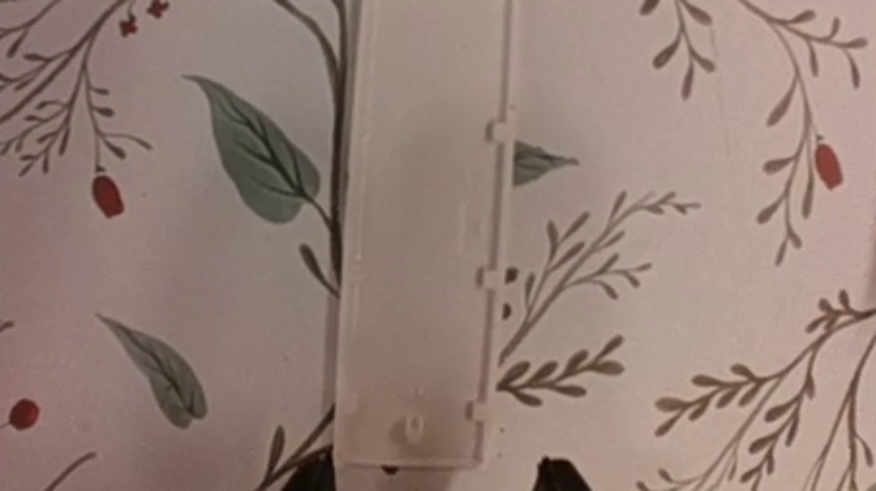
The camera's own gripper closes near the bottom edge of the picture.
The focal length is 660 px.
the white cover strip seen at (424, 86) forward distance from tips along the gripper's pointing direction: 5 cm
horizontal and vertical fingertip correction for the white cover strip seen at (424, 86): left: 0 cm, up: 5 cm
